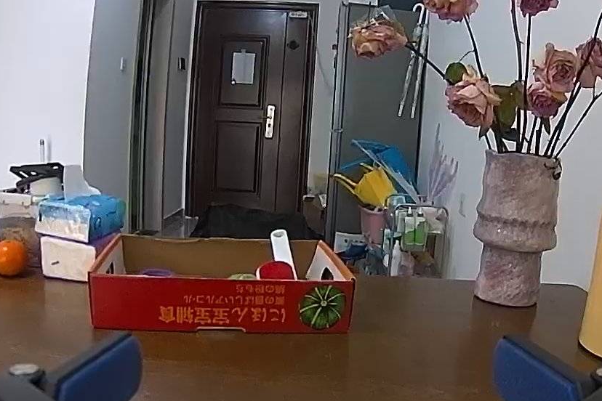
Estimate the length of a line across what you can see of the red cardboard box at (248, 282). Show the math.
Real span: about 32.8 cm
Edge pixels: (87, 282), (355, 282)
Span in the image = 355 - 87 = 268 px
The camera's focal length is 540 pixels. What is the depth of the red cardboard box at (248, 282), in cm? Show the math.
Depth = focal length * real span / span in the image = 540 * 32.8 / 268 = 66.1 cm
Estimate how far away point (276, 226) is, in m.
2.107
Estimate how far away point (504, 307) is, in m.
0.814
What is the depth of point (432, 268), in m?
2.438
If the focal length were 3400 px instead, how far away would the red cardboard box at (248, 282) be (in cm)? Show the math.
Depth = focal length * real span / span in the image = 3400 * 32.8 / 268 = 416.1 cm
